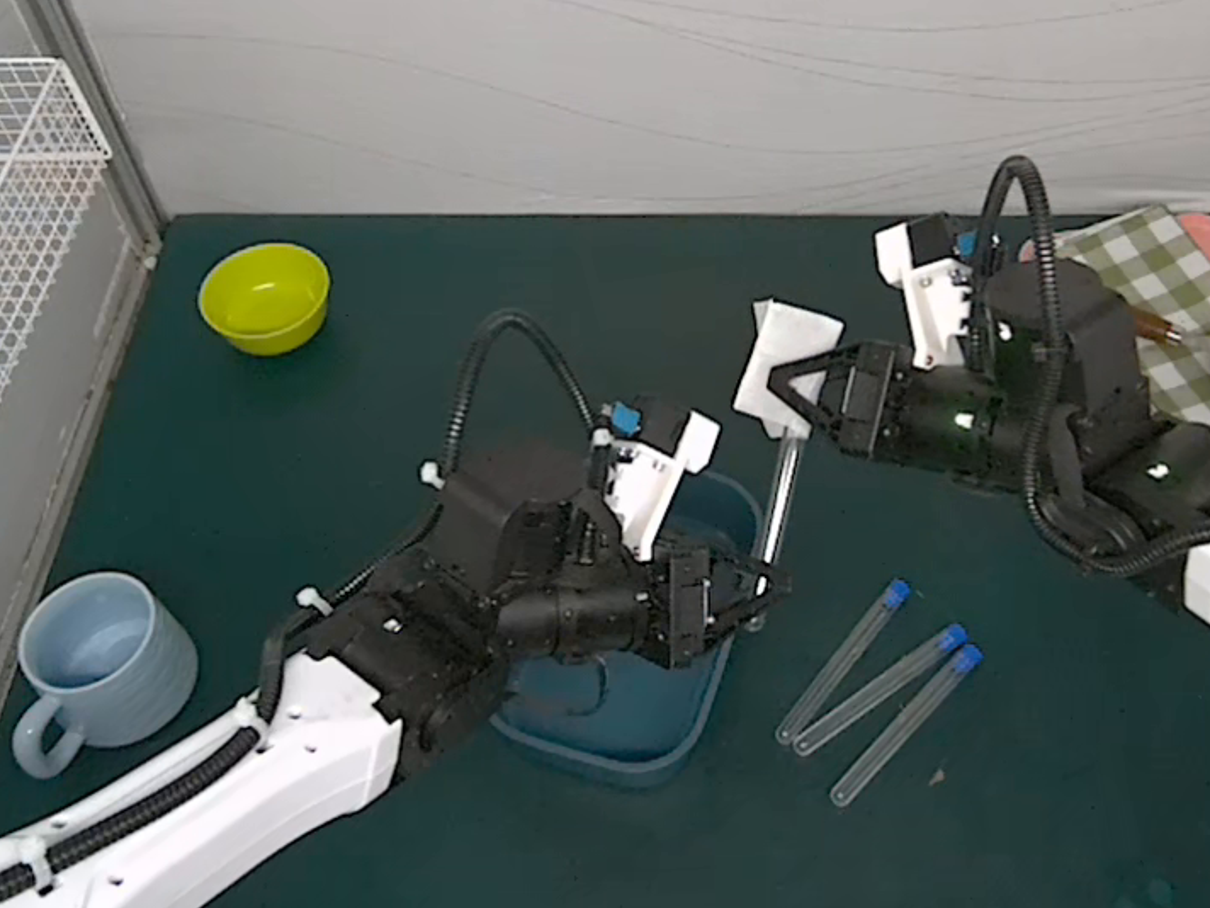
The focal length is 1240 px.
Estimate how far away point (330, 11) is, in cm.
109.6
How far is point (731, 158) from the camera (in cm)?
119.8
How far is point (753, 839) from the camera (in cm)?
86.5
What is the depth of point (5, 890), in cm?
44.0
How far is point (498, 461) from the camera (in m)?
0.627
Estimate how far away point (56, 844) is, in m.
0.451
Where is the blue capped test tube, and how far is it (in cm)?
(899, 595), 96.8 cm
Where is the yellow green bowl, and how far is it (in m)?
(264, 300), 1.139 m
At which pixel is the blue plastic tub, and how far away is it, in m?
(614, 721), 0.902 m
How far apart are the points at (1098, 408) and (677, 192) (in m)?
0.692
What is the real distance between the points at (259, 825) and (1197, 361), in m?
0.896
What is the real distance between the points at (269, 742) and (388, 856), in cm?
37.1
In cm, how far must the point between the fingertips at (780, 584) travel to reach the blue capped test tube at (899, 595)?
24.4
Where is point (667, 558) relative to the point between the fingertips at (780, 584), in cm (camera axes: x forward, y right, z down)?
-8.5, -6.7, -3.1
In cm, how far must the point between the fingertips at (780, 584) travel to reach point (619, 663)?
11.6
